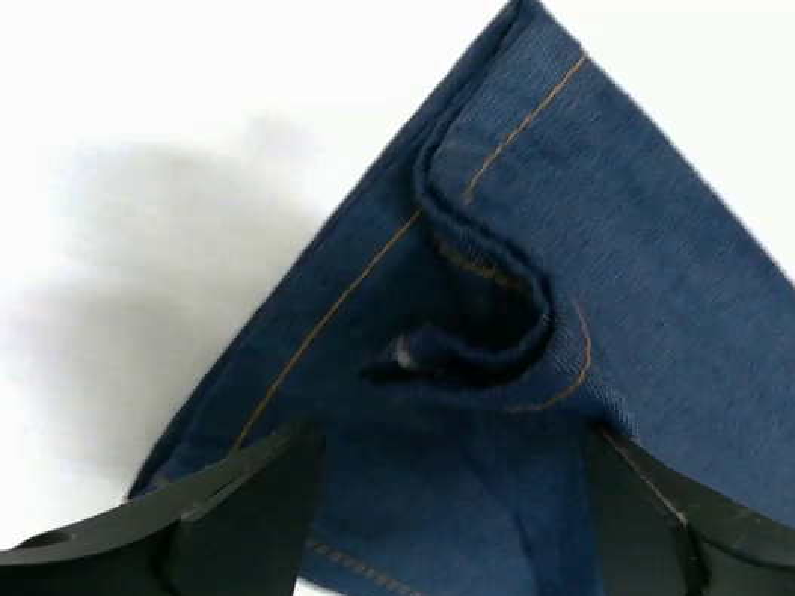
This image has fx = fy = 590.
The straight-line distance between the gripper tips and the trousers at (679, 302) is 8 centimeters.
